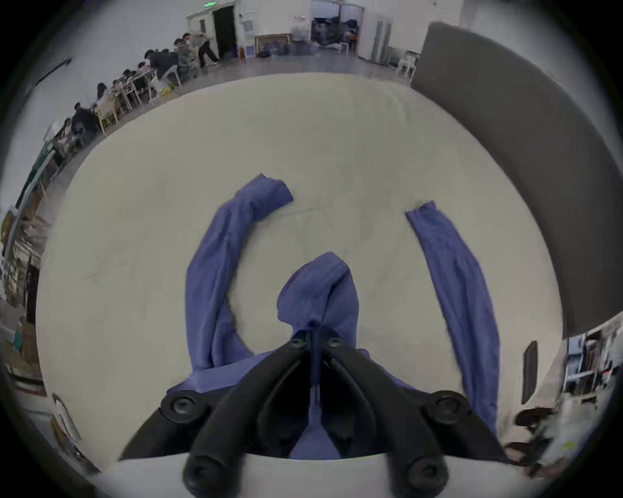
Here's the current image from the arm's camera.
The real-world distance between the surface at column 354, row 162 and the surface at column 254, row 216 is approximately 21 centimeters.
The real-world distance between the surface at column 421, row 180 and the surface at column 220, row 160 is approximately 40 centimeters.
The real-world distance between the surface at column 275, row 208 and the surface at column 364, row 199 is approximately 14 centimeters.
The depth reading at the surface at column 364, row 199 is 28 centimeters.
